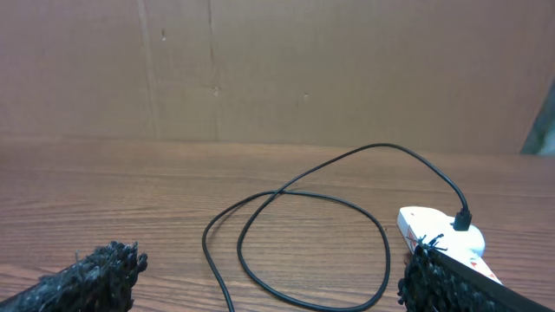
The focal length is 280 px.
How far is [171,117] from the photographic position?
2.084ft

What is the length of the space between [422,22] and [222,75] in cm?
40.2

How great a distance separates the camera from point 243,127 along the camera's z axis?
2.079ft

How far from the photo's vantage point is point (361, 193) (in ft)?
1.52

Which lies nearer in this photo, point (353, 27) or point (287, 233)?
point (287, 233)

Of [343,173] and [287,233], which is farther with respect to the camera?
[343,173]

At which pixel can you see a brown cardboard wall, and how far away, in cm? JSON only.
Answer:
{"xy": [277, 69], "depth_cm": 57.7}

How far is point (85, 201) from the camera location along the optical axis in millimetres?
432

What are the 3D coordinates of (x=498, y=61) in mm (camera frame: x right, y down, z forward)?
(434, -180, 542)

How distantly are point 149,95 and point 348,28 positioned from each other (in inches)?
17.27

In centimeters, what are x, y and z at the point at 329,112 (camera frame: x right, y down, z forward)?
(11.8, -9.1, 60.5)

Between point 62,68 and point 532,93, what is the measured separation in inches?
38.72

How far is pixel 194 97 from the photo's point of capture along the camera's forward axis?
2.010 ft

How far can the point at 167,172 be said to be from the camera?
519mm

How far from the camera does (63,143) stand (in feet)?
2.08

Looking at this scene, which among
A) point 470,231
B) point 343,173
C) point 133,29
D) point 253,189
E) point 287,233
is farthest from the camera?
point 133,29

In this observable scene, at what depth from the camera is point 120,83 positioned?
61.1 centimetres

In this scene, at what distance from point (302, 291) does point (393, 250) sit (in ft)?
0.44
